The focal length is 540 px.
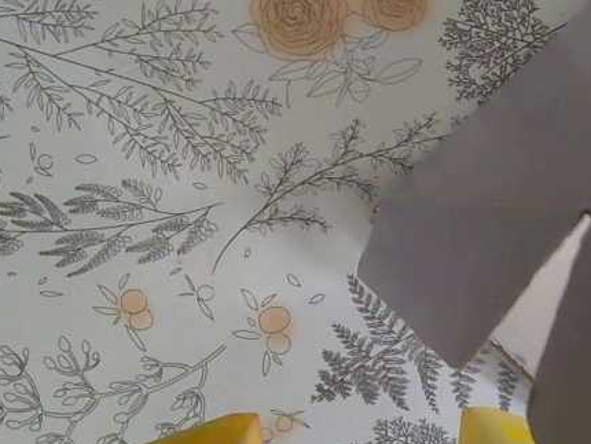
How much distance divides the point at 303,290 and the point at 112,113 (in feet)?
0.353

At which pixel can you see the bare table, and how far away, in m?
(114,186), 0.229 m

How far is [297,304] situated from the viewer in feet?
0.733

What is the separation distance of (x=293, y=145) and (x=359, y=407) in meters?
0.113

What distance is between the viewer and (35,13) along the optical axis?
23.4 centimetres

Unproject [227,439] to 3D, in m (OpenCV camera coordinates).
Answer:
(-0.010, 0.033, 0.081)

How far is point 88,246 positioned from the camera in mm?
228

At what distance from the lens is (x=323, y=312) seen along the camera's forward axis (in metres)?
0.223

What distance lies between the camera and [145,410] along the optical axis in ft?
0.736

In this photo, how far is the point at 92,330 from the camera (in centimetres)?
22.7

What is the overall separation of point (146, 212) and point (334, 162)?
80 mm

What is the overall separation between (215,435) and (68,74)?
0.194m

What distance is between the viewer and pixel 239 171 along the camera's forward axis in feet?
0.745

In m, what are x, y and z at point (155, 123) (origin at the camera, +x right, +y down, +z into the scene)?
(-0.057, -0.041, 0.230)

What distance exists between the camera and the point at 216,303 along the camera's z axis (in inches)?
8.86
